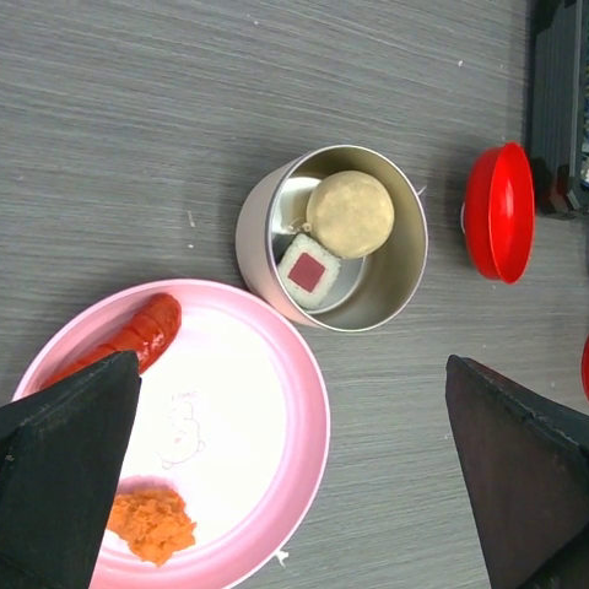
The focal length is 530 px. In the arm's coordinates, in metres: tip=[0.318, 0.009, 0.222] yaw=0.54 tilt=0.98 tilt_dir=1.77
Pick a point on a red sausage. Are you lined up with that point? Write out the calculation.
Red sausage: at (145, 336)
Where the gripper would land if lowered straight down: (158, 335)
Offset right in the picture ≈ -0.007 m
Offset up in the picture ≈ 0.000 m
Picture right, in the arm's axes = (cos(yaw), sin(yaw)) = (cos(0.54), sin(0.54)) = (0.858, 0.514)
Picture up, in the arm's axes = (-sin(yaw), cos(yaw)) = (-0.514, 0.858)
Move = offset right * picture right + offset up * picture up = -0.007 * (0.858, 0.514) + 0.000 * (-0.514, 0.858) = (-0.006, -0.004) m
Goal = tip + move = (0.318, 0.009) + (-0.006, -0.004) = (0.312, 0.005) m
Distance to move = sqrt((-0.006)^2 + (-0.004)^2) = 0.007 m
Lined up (within 0.02 m)? 0.007 < 0.02, so yes
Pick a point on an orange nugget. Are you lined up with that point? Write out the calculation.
Orange nugget: at (149, 520)
Where the gripper would land if lowered straight down: (158, 335)
Offset right in the picture ≈ -0.006 m
Offset up in the picture ≈ -0.105 m
Picture right, in the arm's axes = (cos(yaw), sin(yaw)) = (cos(0.54), sin(0.54)) = (0.858, 0.514)
Picture up, in the arm's axes = (-sin(yaw), cos(yaw)) = (-0.514, 0.858)
Move = offset right * picture right + offset up * picture up = -0.006 * (0.858, 0.514) + (-0.105) * (-0.514, 0.858) = (0.049, -0.093) m
Goal = tip + move = (0.318, 0.009) + (0.049, -0.093) = (0.367, -0.084) m
Distance to move = sqrt(0.049^2 + (-0.093)^2) = 0.105 m
Lined up (within 0.02 m)? 0.105 >= 0.02, so no
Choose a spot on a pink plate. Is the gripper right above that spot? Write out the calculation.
Pink plate: at (228, 438)
Where the gripper would land if lowered straight down: (158, 335)
Offset right in the picture ≈ 0.053 m
Offset up in the picture ≈ -0.070 m
Picture right, in the arm's axes = (cos(yaw), sin(yaw)) = (cos(0.54), sin(0.54)) = (0.858, 0.514)
Picture up, in the arm's axes = (-sin(yaw), cos(yaw)) = (-0.514, 0.858)
Move = offset right * picture right + offset up * picture up = 0.053 * (0.858, 0.514) + (-0.070) * (-0.514, 0.858) = (0.081, -0.033) m
Goal = tip + move = (0.318, 0.009) + (0.081, -0.033) = (0.399, -0.024) m
Distance to move = sqrt(0.081^2 + (-0.033)^2) = 0.087 m
Lined up (within 0.02 m)? 0.087 >= 0.02, so no
